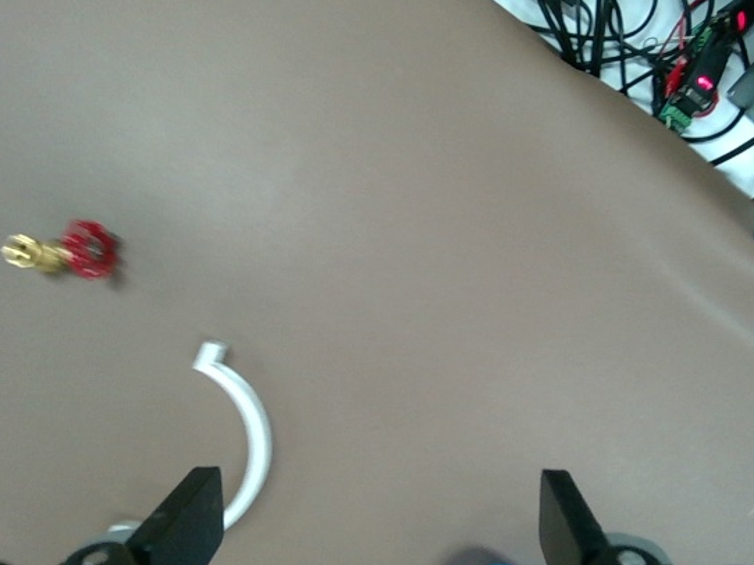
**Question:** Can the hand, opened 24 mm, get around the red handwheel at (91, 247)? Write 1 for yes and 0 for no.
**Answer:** 0

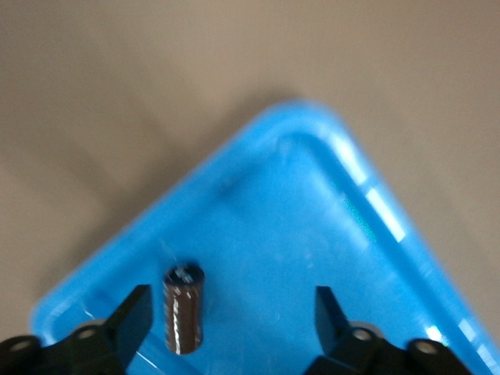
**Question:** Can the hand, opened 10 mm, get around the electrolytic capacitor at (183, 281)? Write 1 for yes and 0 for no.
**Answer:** 0

